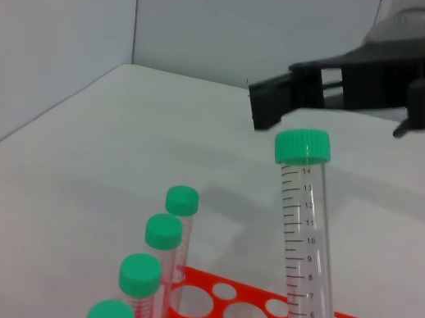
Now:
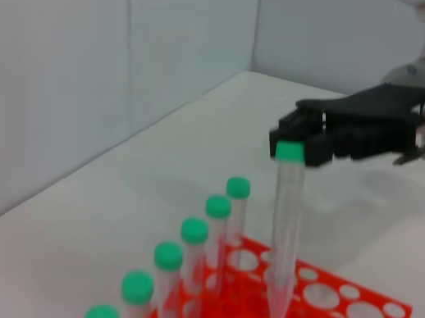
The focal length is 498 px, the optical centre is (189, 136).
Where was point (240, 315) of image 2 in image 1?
out of view
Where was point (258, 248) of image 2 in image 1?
[207, 281]
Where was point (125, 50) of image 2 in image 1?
out of view
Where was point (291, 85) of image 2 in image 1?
[180, 79]
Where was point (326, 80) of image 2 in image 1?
[217, 73]
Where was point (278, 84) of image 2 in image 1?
[166, 77]
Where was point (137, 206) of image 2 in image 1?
[16, 237]
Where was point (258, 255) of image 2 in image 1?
[210, 290]
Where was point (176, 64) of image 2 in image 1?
[50, 50]
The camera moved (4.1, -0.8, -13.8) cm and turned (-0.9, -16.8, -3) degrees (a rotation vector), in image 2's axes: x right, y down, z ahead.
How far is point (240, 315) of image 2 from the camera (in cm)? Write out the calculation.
Same point in image 1: out of view, so can't triangulate
Depth ≈ 39.7 cm
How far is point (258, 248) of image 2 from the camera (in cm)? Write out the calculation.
Same point in image 1: (207, 281)
Lens distortion: small
With the camera's turn undone = (207, 281) rotated by (0.9, 16.8, 3) degrees = (351, 285)
Shift in x = 351 − 258 = 93 px
Pixels from centre = 351 − 189 = 162 px
Depth = (focal length × move right − pixels from centre × move ahead) / shift = (498 × 4.1 − 162 × (-13.8)) / 93 = (2041.8 − (-2235.6)) / 93 = 4277.4 / 93 = 46.0 cm
